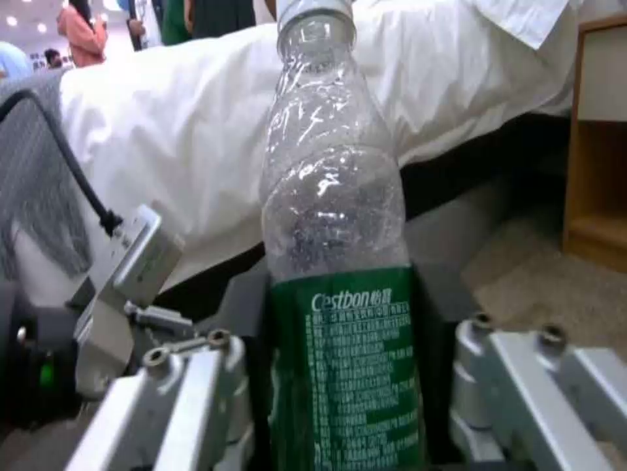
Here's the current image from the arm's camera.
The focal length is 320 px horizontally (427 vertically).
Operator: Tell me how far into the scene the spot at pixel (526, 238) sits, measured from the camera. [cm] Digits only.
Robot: 96.1
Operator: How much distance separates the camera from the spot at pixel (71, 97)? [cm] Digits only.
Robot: 44.6
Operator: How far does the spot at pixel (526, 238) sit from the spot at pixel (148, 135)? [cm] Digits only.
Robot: 102.0
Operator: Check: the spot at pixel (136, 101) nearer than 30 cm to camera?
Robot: no
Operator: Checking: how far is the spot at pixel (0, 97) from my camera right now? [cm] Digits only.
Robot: 42.3
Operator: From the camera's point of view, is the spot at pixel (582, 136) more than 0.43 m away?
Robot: yes
